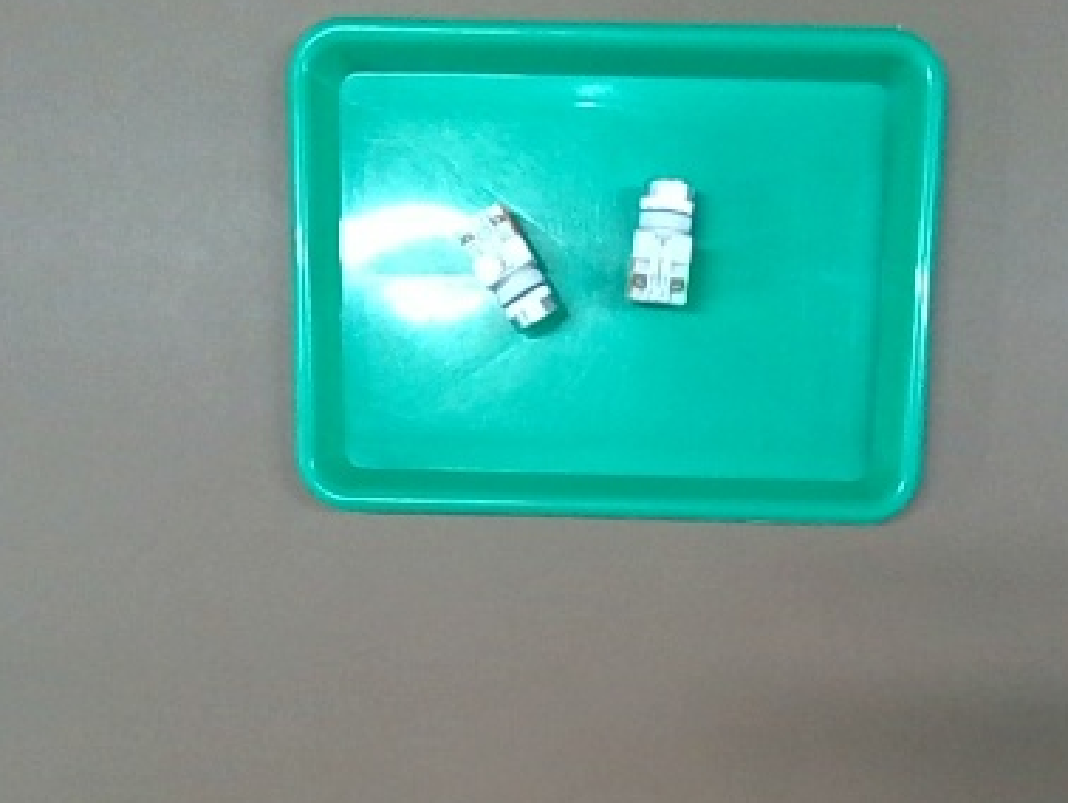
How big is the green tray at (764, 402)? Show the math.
Real size ≈ 33.5 cm
Edges: (296, 264), (929, 277)
Size in the image = √((929 − 296)² + (277 − 264)²) = 633 px
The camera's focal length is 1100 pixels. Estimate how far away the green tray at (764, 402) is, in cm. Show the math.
Distance = focal length × real size / size in the image = 1100 × 33.5 / 633 = 58.2 cm
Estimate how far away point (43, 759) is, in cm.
64.7
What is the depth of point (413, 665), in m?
0.636
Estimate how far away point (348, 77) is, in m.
0.581
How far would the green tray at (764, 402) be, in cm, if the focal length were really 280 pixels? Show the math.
Distance = focal length × real size / size in the image = 280 × 33.5 / 633 = 14.8 cm
